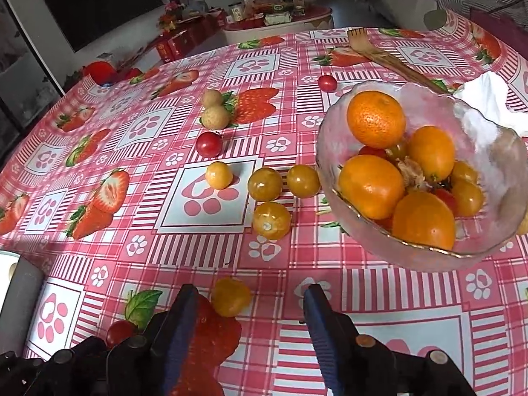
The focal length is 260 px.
Is a leftward move in the image the correct choice for getting from the small red tomato located at column 327, row 82 to the yellow-orange tomato located at column 231, row 297?
1. yes
2. no
1

Suppose the robot picks up the small red tomato located at column 327, row 82, then the yellow-orange tomato located at column 231, row 297. Which way does its hand move between the picks, left or right?
1. right
2. left
2

